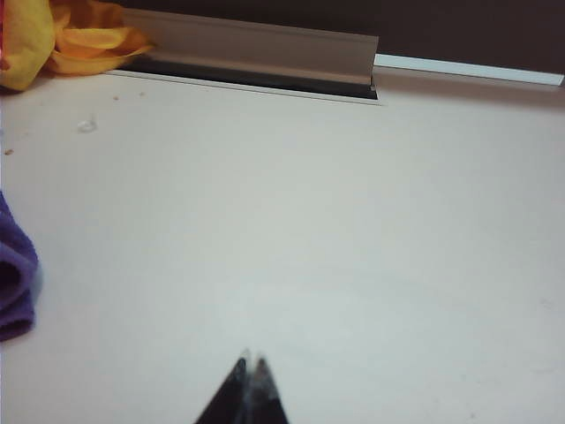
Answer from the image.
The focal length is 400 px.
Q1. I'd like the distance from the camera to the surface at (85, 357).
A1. Its depth is about 213 mm.

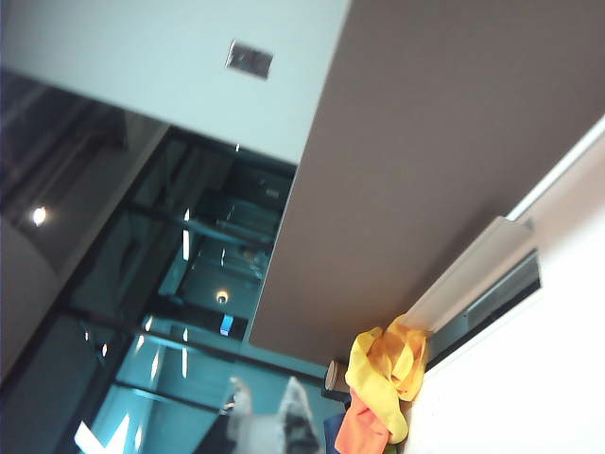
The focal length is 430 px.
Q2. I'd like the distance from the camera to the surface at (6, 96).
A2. Its depth is about 2642 mm.

